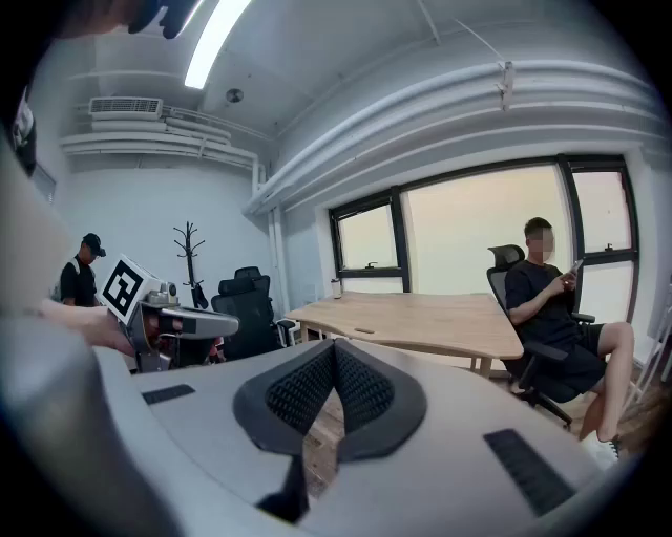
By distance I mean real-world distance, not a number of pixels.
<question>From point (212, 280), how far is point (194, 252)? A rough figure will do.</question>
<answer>0.4m</answer>
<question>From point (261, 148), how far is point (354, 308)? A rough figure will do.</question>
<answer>2.7m</answer>
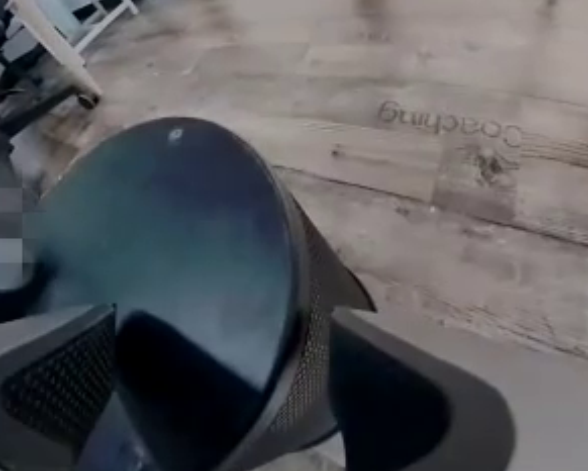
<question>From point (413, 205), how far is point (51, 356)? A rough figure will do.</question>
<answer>0.4m</answer>
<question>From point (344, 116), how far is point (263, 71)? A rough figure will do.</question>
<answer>0.2m</answer>
